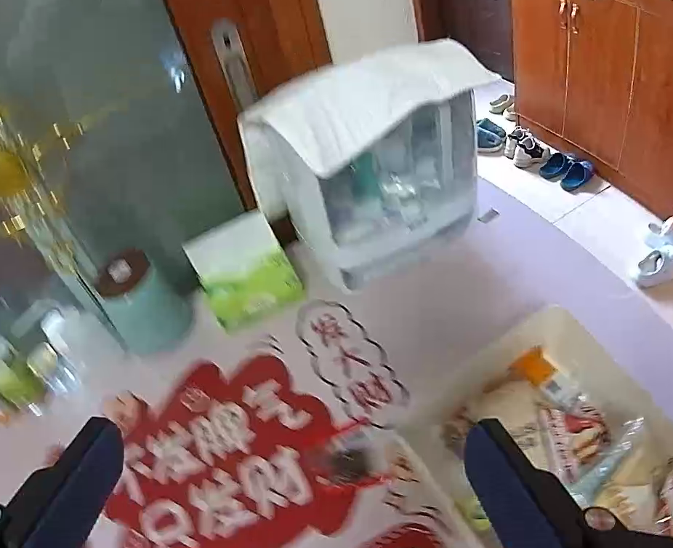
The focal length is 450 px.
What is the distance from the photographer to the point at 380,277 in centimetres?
66.1

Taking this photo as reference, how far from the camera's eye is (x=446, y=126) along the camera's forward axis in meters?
0.54

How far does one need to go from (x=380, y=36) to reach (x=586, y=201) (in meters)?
1.57

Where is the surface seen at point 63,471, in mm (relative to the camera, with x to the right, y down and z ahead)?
(-58, 42, 76)

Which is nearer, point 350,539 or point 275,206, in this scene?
point 350,539

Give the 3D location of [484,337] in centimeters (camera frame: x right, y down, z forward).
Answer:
(19.8, 8.1, 56.8)

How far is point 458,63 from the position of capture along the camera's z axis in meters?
0.52

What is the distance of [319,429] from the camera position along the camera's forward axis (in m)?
0.52

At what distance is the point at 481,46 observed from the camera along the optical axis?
271.5 cm

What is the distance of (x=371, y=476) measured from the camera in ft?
1.53

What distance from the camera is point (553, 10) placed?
157.2 cm

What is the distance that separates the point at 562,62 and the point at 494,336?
1.77 metres

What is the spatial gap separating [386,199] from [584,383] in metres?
0.34

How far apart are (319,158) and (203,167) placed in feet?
0.86

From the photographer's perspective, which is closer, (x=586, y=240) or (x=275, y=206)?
(x=275, y=206)

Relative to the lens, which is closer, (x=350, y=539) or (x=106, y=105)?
(x=350, y=539)

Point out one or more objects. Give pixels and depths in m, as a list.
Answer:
- bin (546, 322): 0.489 m
- dark packet (350, 460): 0.484 m

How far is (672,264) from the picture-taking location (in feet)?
4.53
